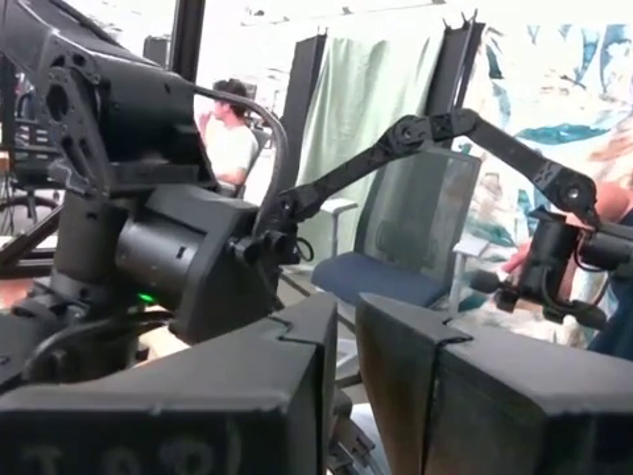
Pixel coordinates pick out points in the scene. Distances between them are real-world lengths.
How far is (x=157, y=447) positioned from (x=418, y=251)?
6.700 feet

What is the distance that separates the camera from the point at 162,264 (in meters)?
0.205

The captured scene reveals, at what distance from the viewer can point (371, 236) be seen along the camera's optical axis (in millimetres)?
2116

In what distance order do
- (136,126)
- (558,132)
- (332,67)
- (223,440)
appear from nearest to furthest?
(223,440) → (136,126) → (558,132) → (332,67)

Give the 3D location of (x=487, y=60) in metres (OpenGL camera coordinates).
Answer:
(0.802, 0.834, -2.009)

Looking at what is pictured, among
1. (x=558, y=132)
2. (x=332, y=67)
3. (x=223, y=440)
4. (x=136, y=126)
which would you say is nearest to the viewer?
(x=223, y=440)

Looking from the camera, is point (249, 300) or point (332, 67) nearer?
point (249, 300)

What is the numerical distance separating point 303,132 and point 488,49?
141.1 cm

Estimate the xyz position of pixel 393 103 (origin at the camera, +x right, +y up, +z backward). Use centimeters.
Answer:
(45.1, 78.3, -250.9)

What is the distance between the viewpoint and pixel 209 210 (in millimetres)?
211

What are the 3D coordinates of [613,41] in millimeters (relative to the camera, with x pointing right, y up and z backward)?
(1185, 781, -1701)

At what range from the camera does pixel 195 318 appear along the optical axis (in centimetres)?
19.8

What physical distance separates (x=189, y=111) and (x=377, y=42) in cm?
274.4

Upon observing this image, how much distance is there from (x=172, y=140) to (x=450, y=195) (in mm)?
1873

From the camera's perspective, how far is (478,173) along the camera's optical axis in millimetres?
1894

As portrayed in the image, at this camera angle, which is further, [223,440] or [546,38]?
[546,38]

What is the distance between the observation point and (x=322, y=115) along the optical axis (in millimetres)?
2982

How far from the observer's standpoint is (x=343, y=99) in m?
2.892

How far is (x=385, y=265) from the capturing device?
199.6cm

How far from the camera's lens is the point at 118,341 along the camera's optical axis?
0.223 meters

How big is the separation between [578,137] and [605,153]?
0.414 feet

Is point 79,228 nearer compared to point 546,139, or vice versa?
point 79,228
